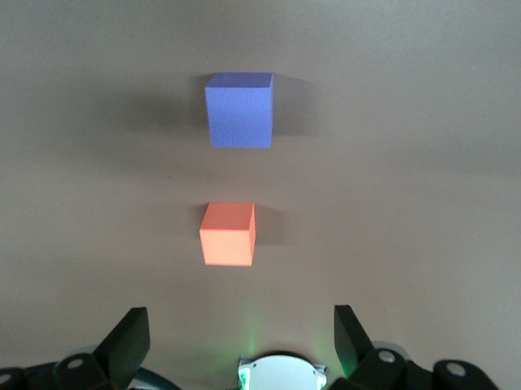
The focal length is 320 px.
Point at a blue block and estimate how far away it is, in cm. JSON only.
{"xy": [239, 97], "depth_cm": 28.8}
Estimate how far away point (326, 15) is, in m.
0.30
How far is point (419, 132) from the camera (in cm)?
35.6
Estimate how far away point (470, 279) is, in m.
0.48
